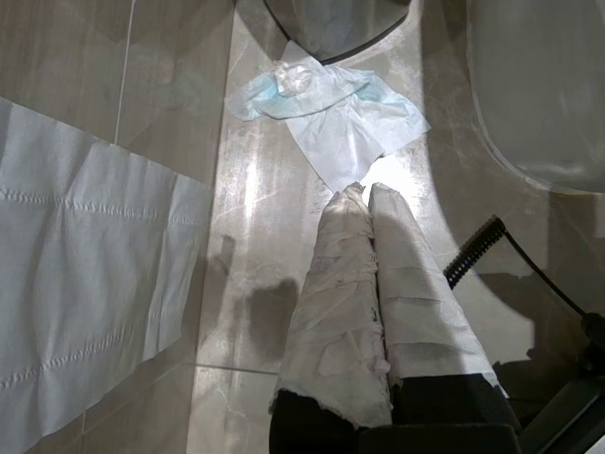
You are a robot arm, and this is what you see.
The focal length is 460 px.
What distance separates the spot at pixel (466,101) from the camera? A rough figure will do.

25 in

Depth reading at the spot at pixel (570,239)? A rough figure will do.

24 in

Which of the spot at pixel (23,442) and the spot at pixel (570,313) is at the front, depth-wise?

the spot at pixel (23,442)

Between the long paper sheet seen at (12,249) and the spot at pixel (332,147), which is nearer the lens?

the long paper sheet seen at (12,249)

